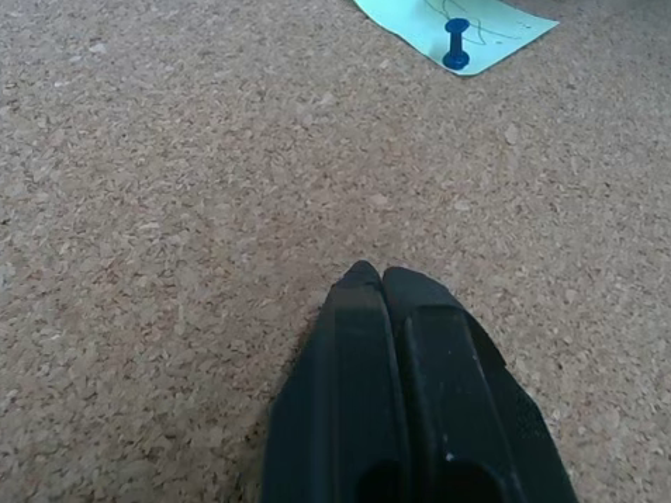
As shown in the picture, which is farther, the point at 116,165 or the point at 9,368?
the point at 116,165

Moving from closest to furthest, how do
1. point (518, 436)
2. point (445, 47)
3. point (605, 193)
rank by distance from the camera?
point (518, 436), point (605, 193), point (445, 47)

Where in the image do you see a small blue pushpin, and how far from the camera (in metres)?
(456, 44), 0.155 metres

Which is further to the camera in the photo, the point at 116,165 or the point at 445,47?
the point at 445,47

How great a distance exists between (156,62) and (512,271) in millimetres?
101

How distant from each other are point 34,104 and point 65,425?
0.256ft

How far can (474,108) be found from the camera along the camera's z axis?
148mm

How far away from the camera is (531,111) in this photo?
0.495ft

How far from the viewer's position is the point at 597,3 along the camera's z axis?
19.9 cm

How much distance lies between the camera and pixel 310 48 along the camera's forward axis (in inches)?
6.08

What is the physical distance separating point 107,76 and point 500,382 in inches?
4.61

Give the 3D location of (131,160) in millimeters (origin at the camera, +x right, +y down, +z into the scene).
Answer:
(-44, -20, 119)

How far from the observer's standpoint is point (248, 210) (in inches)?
4.54

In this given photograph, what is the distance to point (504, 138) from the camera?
14.2 cm

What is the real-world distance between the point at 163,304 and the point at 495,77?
11.4 centimetres

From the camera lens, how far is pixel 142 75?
0.14m

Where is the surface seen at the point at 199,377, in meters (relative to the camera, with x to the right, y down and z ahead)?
(-0.023, 0.021, 0.092)

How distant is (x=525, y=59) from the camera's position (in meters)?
0.17
